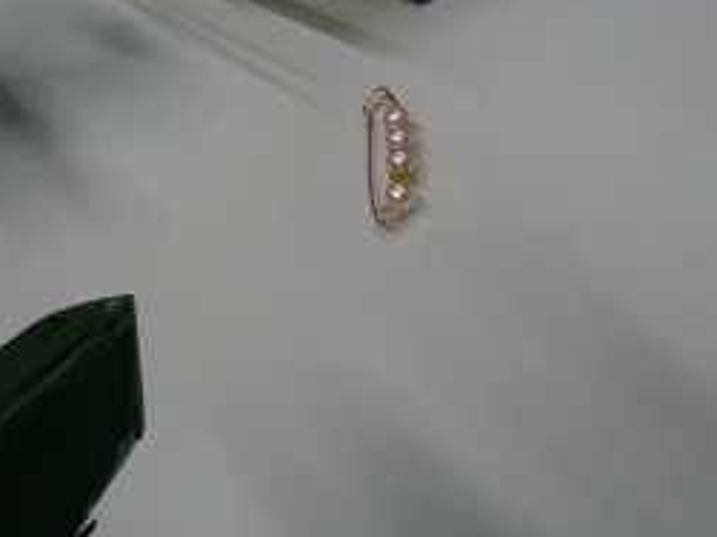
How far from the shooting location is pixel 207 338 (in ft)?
0.704

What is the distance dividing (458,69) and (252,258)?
0.124 metres

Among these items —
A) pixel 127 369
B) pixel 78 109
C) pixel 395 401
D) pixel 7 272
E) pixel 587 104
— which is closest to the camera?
pixel 127 369

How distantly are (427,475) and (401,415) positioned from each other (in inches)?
0.76

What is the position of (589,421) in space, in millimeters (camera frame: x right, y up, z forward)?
(62, -41, 165)

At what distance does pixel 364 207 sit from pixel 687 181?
0.112 metres

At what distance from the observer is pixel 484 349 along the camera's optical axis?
0.186 meters

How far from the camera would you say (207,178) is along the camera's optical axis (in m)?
0.268

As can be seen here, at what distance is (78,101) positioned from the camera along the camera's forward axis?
0.335 metres

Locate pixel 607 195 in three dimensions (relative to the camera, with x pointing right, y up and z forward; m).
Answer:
(0.085, 0.025, 0.210)

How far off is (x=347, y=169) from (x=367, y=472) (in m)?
0.124

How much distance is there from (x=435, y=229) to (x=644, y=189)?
0.071 metres

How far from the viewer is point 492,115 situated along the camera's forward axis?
9.77 inches

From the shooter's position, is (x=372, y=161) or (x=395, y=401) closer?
(x=395, y=401)

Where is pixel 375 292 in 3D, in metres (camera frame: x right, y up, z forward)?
(0.006, -0.008, 0.209)

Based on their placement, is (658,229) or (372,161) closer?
(658,229)

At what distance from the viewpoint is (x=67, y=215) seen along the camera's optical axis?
0.276 m

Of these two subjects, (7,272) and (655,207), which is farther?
(7,272)

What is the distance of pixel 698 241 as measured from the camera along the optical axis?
190mm

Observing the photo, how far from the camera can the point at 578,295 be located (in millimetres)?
189

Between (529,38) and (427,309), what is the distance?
14.7 centimetres

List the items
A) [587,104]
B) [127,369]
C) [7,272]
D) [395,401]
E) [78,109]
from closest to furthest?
[127,369] → [395,401] → [587,104] → [7,272] → [78,109]

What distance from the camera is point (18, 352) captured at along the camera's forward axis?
63 mm
